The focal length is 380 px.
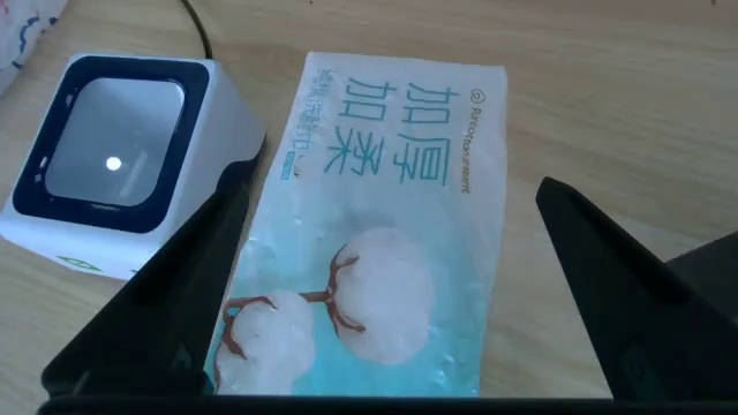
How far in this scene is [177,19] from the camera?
0.273m

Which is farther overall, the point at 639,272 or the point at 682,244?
the point at 682,244

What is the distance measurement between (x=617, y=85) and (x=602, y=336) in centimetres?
17.4

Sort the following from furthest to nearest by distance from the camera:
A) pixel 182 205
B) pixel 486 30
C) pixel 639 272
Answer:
pixel 486 30
pixel 182 205
pixel 639 272

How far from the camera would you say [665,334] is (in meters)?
0.074

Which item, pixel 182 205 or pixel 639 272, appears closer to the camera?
pixel 639 272

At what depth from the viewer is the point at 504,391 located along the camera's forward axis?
6.27 inches

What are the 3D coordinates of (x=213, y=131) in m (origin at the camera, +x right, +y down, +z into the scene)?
(-0.077, -0.037, 0.189)

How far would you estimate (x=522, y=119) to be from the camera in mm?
208

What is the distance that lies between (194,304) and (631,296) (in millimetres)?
97

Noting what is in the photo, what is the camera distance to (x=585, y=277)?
0.330 ft

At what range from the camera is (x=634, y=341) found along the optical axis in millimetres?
82

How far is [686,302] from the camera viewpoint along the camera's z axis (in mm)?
76

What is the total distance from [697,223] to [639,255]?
128 millimetres

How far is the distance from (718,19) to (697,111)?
7.2cm

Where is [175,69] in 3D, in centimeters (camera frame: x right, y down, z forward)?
(-9.7, -6.9, 18.9)

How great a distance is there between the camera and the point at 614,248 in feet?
0.298

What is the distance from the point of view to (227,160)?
0.660ft

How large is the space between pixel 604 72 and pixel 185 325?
243 millimetres

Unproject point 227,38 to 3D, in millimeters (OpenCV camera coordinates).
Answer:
(-97, -116, 260)

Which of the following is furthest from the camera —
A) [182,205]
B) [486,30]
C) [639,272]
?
[486,30]

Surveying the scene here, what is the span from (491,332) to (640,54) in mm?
184

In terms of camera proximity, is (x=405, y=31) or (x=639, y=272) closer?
(x=639, y=272)
